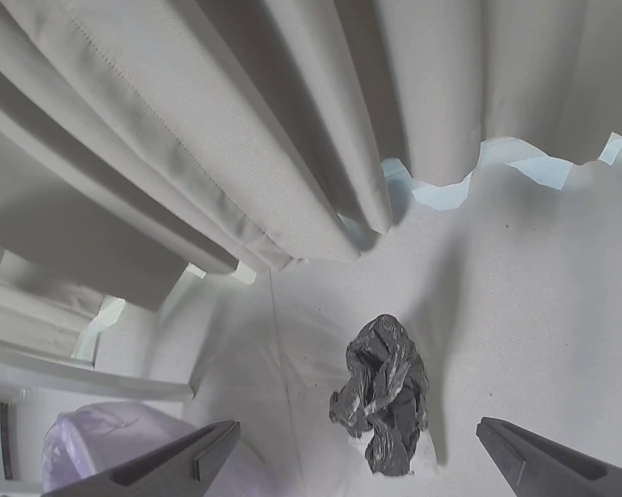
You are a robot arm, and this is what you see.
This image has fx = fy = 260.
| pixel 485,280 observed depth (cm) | 28 |
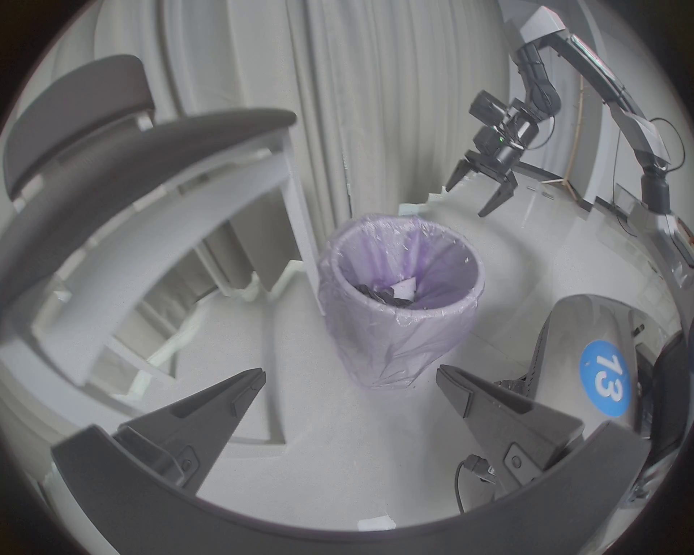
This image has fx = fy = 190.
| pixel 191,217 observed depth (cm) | 11 |
